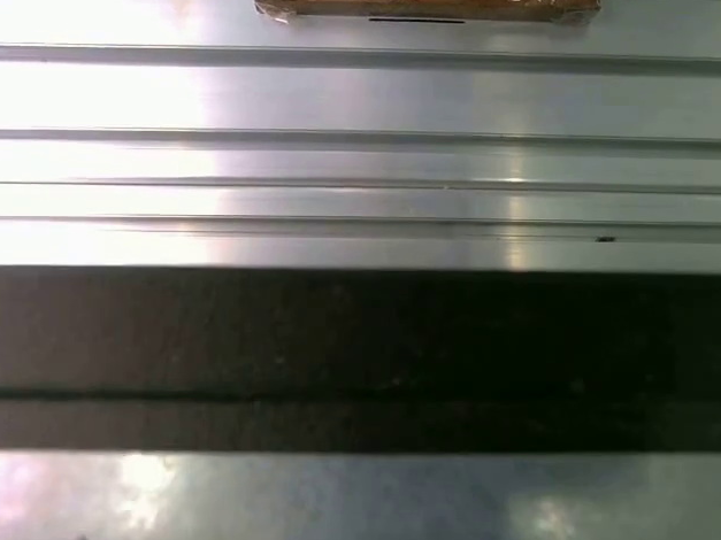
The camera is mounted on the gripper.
- Find the distance between the slatted metal table at (362, 99) and the camera.
- 21.3 cm.
- What's the spatial distance between the slatted metal table at (362, 99) and the spot at (267, 21)?
- 5.7 cm.
- Determine whether the spot at (486, 178) is located at a distance greater than 36 cm from the camera. Write 1 for yes and 0 for no.
- 0
- What's the camera depth reading for the spot at (267, 21)?
- 21.2 cm.
- Tell me how far into the scene the spot at (378, 193) sits, measured from the camera.
- 21.3 cm.
- Is it more than 10 cm from the camera to the spot at (346, 259)? Write 1 for yes and 0 for no.
- 1
- Depth reading at the spot at (529, 32)?
- 21.4 cm.
